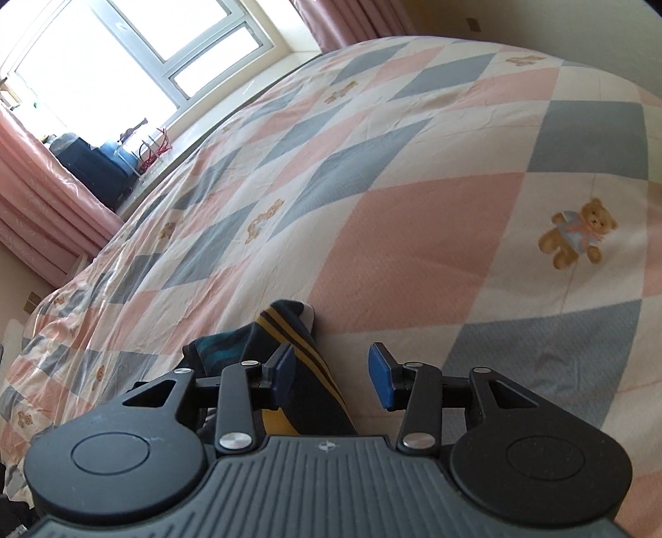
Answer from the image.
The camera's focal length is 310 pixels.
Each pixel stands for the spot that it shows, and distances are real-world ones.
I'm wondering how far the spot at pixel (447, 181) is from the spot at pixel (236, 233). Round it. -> approximately 32cm
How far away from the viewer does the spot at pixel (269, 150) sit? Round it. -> approximately 58cm
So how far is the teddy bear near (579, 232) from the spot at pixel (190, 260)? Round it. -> approximately 54cm
